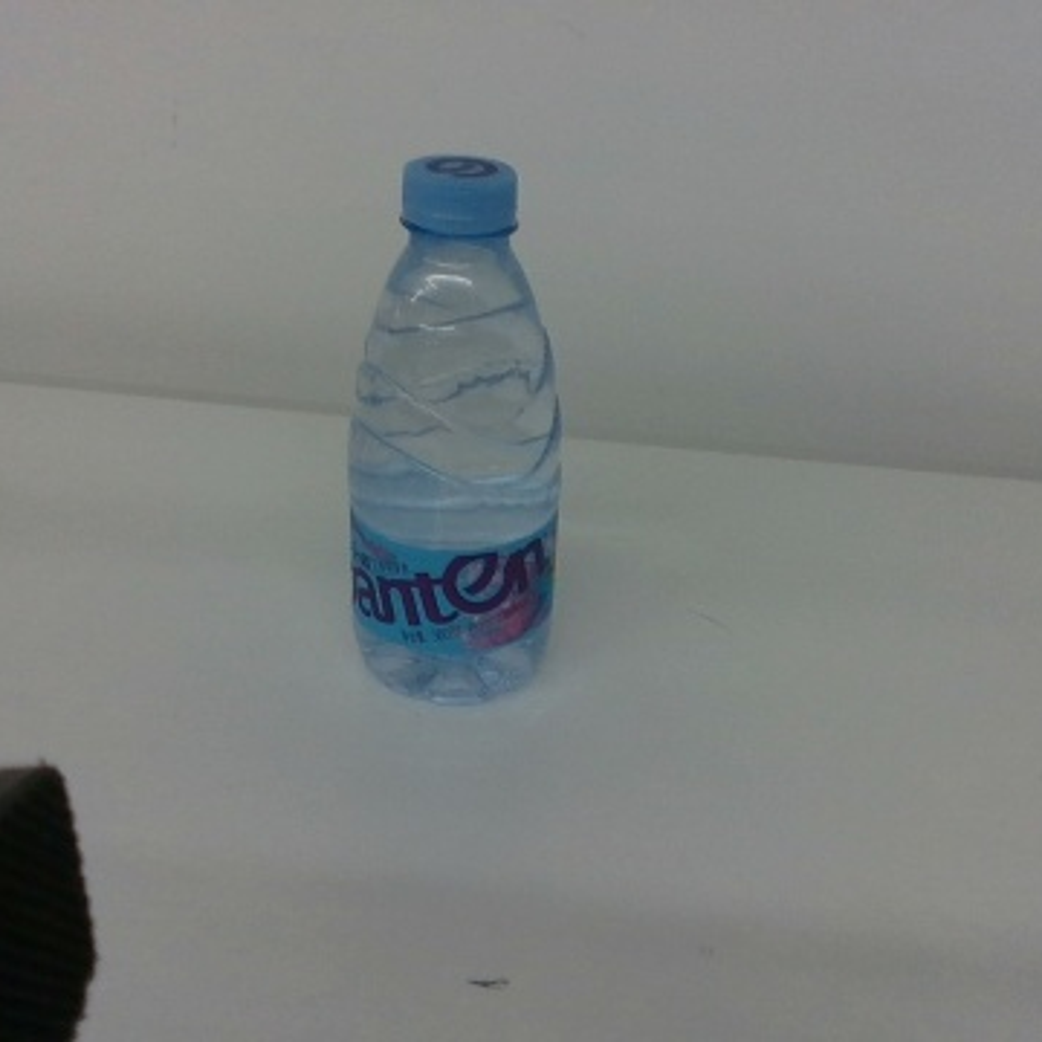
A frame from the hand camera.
How long is the bottle seen at [452, 438] in actual size? Roughly is fine.
It measures roughly 16 cm.
What would you say the width of the bottle seen at [452, 438] is? Roughly is fine.
Approximately 6 cm.
If I'm looking through this camera, how far away is the bottle seen at [452, 438]? Roughly is fine.
Roughly 36 cm from the viewpoint.
